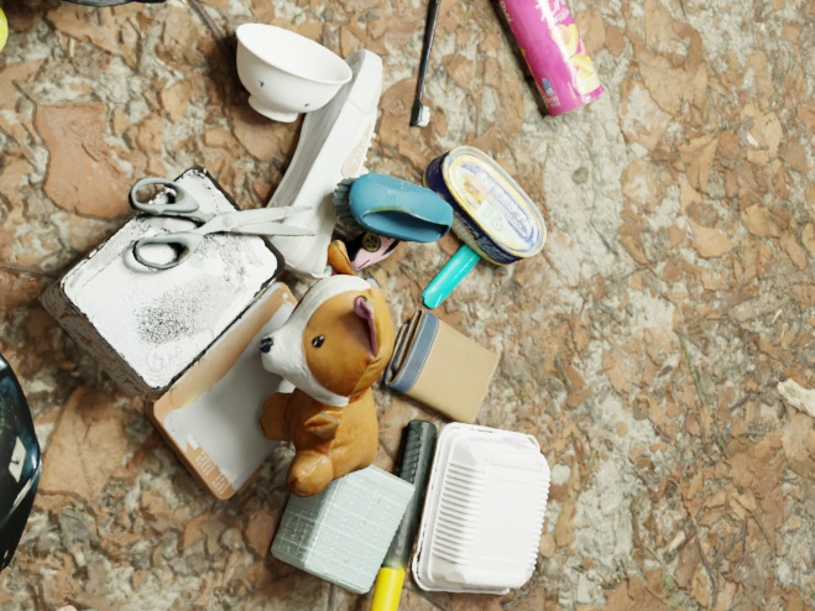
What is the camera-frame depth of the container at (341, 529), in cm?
108.0
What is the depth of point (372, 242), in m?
1.139
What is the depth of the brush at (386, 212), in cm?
107.6
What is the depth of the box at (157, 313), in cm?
103.0
